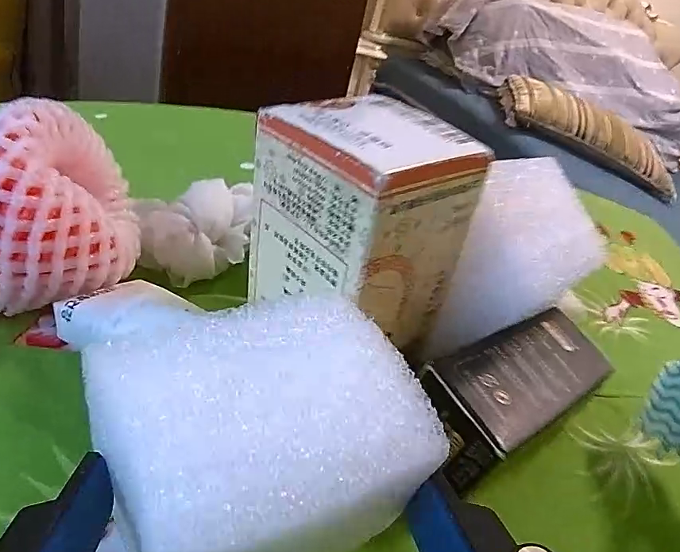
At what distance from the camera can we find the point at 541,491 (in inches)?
6.66

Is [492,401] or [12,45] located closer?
[492,401]

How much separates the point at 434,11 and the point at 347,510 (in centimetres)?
186.8

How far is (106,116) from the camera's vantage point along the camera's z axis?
0.36 meters

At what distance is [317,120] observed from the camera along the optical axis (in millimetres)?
131

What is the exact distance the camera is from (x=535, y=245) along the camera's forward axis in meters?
0.16

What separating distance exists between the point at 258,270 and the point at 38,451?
97mm

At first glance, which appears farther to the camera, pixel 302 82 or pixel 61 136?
pixel 302 82

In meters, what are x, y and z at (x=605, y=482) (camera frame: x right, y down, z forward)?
(0.121, 0.085, 0.180)

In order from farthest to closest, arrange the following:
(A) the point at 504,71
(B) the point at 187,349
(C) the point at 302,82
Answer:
(A) the point at 504,71
(C) the point at 302,82
(B) the point at 187,349

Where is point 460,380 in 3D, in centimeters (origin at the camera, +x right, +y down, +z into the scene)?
(3.9, 3.2, 14.9)

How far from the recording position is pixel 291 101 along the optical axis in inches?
27.36

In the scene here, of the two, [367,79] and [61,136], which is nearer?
[61,136]

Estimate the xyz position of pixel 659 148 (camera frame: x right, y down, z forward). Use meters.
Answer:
(1.349, -0.562, 1.684)

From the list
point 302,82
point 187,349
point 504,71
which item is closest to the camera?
point 187,349

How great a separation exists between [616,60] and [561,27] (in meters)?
0.28

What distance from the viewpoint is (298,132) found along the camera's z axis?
12.6 cm

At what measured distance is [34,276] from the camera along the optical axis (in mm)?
143

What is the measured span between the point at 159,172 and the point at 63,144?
14.9 centimetres

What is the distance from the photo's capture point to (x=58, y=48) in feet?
4.26

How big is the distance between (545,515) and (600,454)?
54mm

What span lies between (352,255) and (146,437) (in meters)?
0.07

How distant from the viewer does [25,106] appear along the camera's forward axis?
14.1cm
